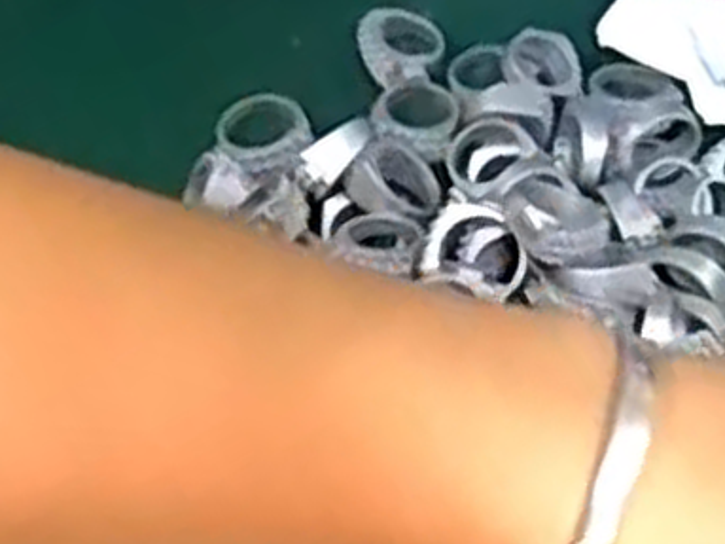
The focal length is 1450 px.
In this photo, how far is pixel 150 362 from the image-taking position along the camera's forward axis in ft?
0.859

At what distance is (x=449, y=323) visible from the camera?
0.267 m

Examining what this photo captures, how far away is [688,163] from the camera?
1.213ft

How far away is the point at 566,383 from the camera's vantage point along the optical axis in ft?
0.836

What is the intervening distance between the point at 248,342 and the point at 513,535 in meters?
0.058

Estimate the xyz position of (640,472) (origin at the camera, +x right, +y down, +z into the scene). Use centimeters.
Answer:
(4.8, 3.5, 24.7)

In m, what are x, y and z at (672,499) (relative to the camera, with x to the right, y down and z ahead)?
(0.053, 0.039, 0.247)

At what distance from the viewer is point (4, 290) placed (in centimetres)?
26.7

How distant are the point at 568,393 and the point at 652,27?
6.71 inches

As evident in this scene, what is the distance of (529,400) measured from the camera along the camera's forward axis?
253 mm

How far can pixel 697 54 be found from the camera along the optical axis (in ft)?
1.255

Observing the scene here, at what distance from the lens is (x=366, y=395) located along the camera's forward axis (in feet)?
0.835

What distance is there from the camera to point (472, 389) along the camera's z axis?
0.255 m

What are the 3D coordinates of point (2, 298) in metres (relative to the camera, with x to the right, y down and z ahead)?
(-0.063, 0.005, 0.266)
